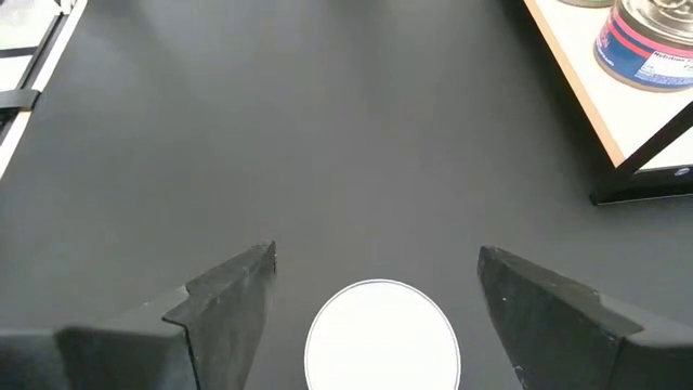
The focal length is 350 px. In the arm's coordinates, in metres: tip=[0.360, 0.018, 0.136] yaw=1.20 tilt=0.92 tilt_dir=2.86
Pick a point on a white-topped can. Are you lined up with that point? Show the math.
White-topped can: pixel (378, 336)
Where the gripper would land if lowered straight down: (387, 327)
Offset right in the image ≈ -0.005 m
Offset up in the image ≈ -0.005 m
Image right, in the arm's axes = (cos(yaw), sin(yaw)) = (cos(1.20), sin(1.20)) = (0.362, 0.932)
Image up, in the arm's axes = (-sin(yaw), cos(yaw)) = (-0.932, 0.362)
Move = offset right × image right + offset up × image up = -0.005 × (0.362, 0.932) + (-0.005) × (-0.932, 0.362) = (0.003, -0.006) m
New position = tip + move = (0.360, 0.018) + (0.003, -0.006) = (0.363, 0.012) m
Length of the move = √(0.003² + (-0.006)²) = 0.007 m
Lined up (within 0.02 m)? 0.007 < 0.02, so yes
